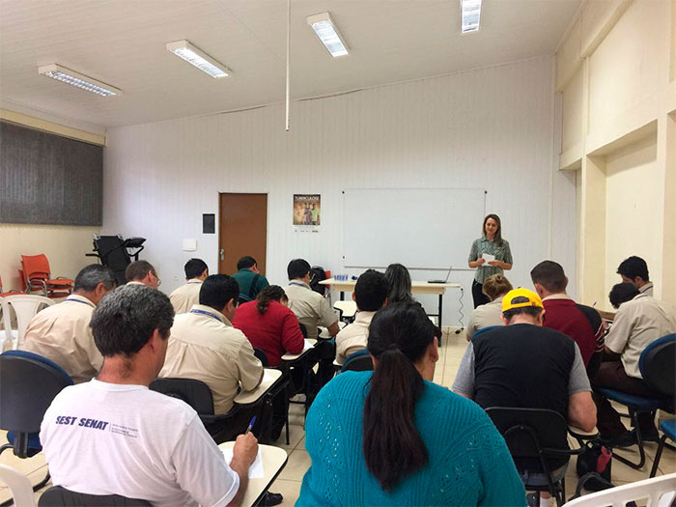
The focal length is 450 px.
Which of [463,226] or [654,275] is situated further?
[463,226]

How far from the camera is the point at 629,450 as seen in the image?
312cm

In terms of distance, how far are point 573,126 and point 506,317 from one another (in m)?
5.39

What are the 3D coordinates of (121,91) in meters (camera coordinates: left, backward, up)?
(3.33, -6.91, 2.49)

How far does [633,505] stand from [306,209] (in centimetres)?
645

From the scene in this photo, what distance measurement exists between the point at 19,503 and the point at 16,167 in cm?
759

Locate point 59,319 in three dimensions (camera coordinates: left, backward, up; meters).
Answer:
(1.42, -2.29, -0.34)

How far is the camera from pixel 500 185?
7.20m

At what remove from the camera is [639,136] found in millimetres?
4367

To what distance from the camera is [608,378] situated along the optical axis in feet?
9.61

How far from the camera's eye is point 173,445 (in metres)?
1.14

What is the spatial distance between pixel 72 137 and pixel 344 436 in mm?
9036

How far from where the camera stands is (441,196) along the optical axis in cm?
738

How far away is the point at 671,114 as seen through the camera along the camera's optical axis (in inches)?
137

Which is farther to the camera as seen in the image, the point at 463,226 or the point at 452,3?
the point at 463,226

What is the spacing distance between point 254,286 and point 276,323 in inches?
63.5

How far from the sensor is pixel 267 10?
15.9ft

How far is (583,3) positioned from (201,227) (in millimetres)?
6820

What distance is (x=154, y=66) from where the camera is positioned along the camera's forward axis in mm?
6086

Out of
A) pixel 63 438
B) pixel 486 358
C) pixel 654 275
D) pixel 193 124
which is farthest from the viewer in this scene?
pixel 193 124

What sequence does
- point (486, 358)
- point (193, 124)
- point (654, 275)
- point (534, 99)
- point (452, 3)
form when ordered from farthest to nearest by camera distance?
1. point (193, 124)
2. point (534, 99)
3. point (452, 3)
4. point (654, 275)
5. point (486, 358)

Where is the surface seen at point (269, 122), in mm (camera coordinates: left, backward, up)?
(1233, -8148, 2379)
